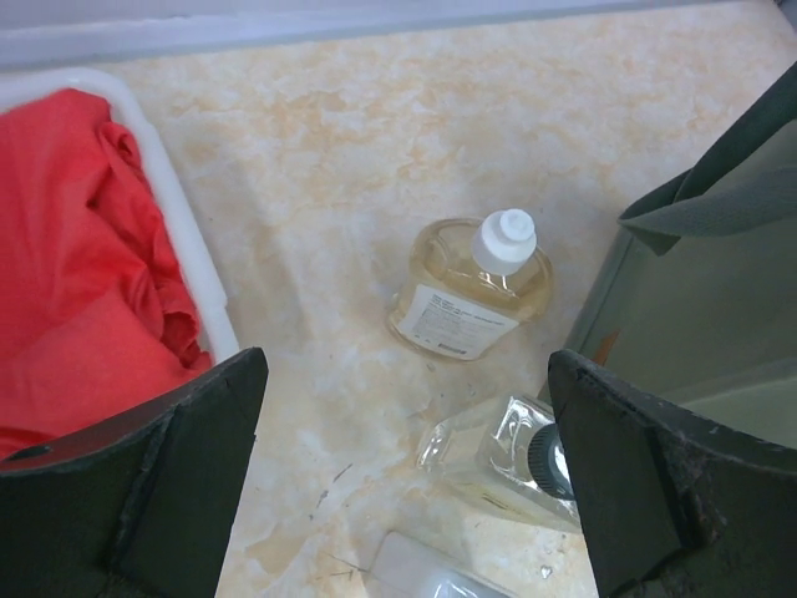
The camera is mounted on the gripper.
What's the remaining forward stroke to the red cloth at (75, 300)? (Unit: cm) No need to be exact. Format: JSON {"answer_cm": 10}
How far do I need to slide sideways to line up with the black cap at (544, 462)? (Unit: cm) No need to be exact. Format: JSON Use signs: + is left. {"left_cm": -6}
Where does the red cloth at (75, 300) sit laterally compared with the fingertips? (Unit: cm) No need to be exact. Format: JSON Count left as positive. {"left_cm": 20}
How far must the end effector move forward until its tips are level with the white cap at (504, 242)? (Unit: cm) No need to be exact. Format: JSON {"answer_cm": 10}
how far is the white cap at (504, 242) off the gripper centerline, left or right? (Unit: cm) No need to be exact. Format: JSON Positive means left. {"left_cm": -5}
